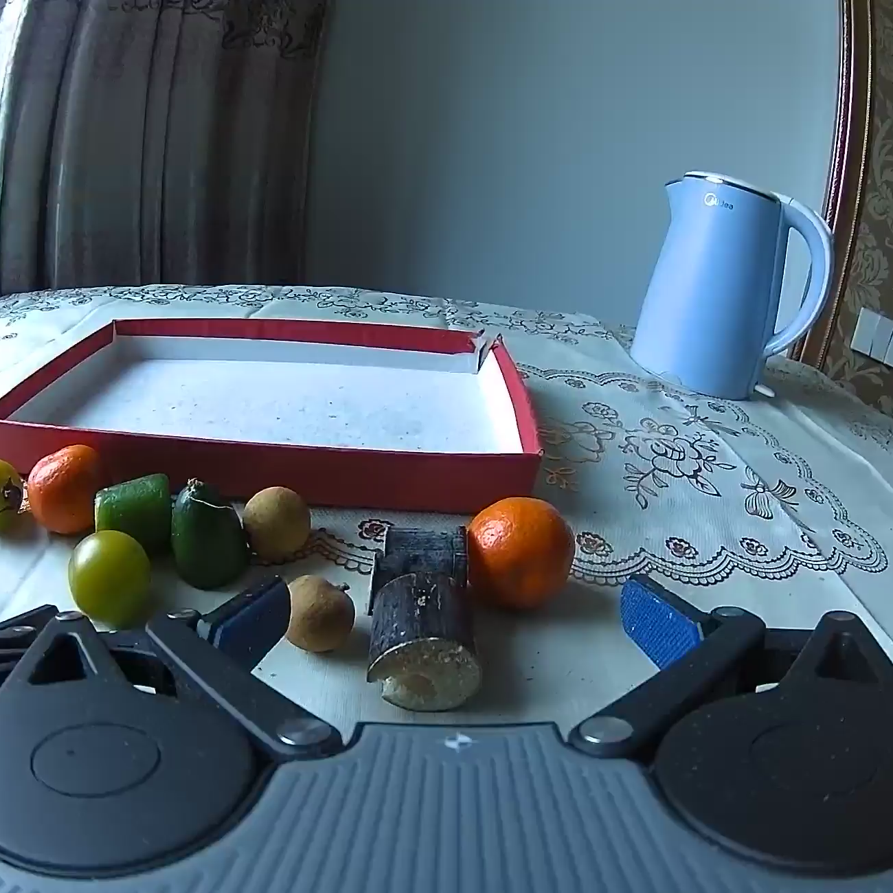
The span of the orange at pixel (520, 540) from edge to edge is 4 cm.
